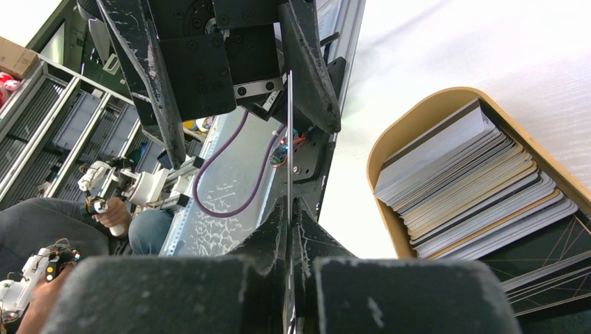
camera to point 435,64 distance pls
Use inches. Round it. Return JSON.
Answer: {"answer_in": 12}
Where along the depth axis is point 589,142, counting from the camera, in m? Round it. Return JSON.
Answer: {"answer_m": 0.18}
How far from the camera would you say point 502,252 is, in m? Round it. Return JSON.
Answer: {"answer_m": 0.17}
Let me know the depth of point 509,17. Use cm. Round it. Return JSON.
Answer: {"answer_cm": 26}
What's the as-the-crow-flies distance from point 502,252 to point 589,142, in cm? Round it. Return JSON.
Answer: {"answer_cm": 9}
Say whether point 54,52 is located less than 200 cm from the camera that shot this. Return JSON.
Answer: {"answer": false}
